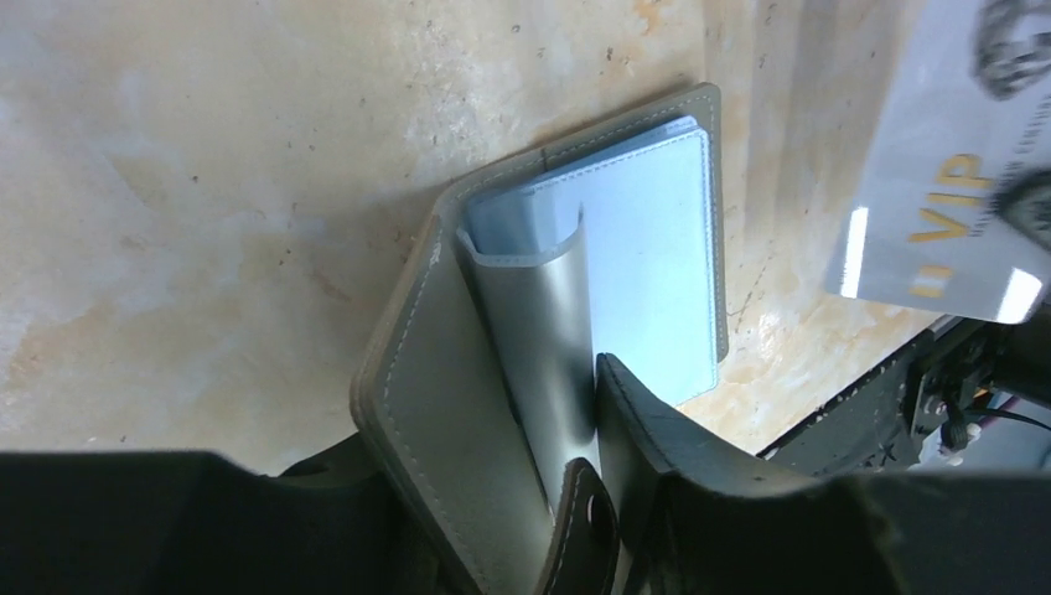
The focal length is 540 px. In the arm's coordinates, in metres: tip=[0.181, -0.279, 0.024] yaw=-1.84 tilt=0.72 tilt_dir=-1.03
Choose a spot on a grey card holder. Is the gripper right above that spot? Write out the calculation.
Grey card holder: pixel (435, 415)
Spot straight below the gripper: (512, 349)
Offset right in the picture ≈ -0.044 m
Offset up in the picture ≈ 0.024 m, ignoring height (the point only appears below the landing spot because of the viewpoint)
Picture right, in the arm's axes = (cos(yaw), sin(yaw)) = (cos(-1.84), sin(-1.84)) = (-0.266, -0.964)
Picture up, in the arm's axes = (-sin(yaw), cos(yaw)) = (0.964, -0.266)
Move = offset right × picture right + offset up × picture up = -0.044 × (-0.266, -0.964) + 0.024 × (0.964, -0.266) = (0.035, 0.036) m
New position = tip + move = (0.181, -0.279) + (0.035, 0.036) = (0.216, -0.243) m
Distance to move = √(0.035² + 0.036²) = 0.050 m
Lined up (within 0.02 m)? 0.050 ≥ 0.02, so no
